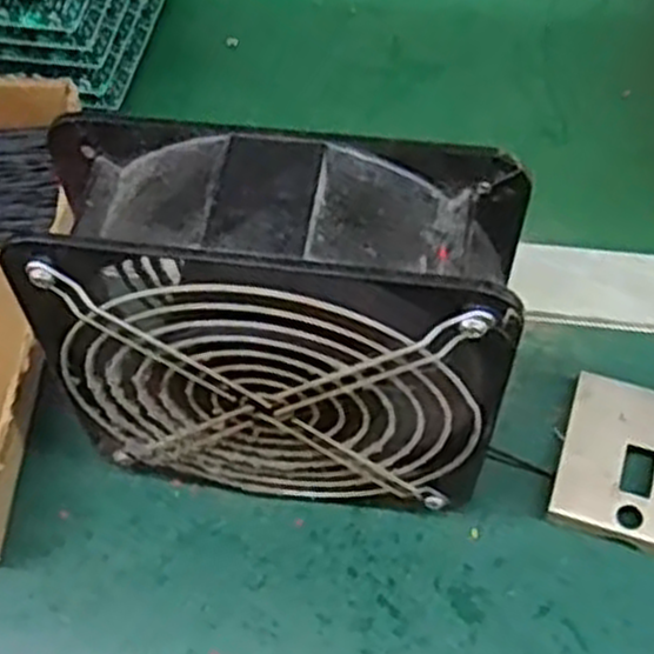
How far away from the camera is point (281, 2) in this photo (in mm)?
565

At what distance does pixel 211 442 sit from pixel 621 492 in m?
0.160

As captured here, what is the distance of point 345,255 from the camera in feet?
0.850

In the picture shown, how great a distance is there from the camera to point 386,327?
264 mm

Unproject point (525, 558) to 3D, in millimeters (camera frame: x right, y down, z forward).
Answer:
(76, 89, 362)

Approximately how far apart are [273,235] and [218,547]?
15.7 cm

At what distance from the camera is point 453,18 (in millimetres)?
554

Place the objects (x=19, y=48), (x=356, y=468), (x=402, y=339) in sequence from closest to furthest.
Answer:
(x=402, y=339), (x=356, y=468), (x=19, y=48)

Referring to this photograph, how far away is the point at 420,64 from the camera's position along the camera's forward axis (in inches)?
20.86

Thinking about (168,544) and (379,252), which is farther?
(168,544)

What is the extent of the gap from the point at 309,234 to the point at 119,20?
0.300 m

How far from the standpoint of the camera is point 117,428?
0.344 meters

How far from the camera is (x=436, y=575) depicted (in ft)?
1.178

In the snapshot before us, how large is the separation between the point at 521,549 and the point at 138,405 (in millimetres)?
157

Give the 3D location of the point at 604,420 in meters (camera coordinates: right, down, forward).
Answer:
(0.111, 0.038, 0.384)

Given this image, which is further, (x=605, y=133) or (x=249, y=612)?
(x=605, y=133)

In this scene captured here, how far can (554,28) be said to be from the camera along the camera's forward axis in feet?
1.804

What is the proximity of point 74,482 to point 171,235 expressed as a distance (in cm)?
16.0

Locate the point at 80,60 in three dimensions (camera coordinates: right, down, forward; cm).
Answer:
(-12.7, -13.7, 47.9)

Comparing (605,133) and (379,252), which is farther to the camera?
(605,133)

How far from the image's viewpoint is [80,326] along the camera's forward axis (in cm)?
28.6

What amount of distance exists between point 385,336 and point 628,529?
0.155 metres

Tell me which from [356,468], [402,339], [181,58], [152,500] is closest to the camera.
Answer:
[402,339]
